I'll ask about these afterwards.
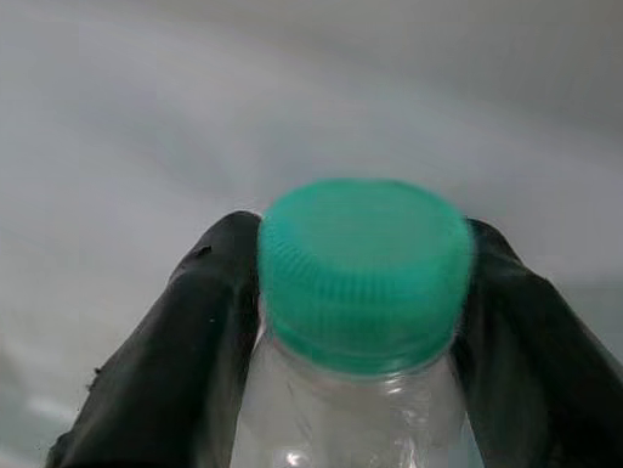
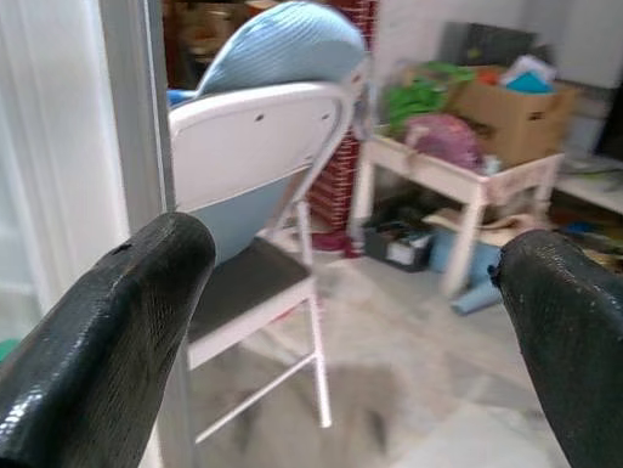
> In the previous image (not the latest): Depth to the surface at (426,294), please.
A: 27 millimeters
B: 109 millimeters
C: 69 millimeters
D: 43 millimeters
C: 69 millimeters
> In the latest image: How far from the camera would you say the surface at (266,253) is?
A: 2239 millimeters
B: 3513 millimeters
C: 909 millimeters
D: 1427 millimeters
C: 909 millimeters
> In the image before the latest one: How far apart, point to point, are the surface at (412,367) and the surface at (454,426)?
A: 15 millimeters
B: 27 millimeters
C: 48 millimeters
A: 15 millimeters
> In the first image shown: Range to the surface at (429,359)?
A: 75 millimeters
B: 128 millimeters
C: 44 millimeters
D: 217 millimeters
A: 75 millimeters
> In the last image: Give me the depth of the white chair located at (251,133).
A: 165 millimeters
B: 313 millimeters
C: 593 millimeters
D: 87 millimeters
C: 593 millimeters
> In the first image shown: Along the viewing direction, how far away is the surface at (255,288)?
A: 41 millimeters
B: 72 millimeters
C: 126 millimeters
B: 72 millimeters
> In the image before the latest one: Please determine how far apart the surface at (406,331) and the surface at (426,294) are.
7 millimeters
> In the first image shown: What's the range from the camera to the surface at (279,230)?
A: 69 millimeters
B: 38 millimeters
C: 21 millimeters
A: 69 millimeters
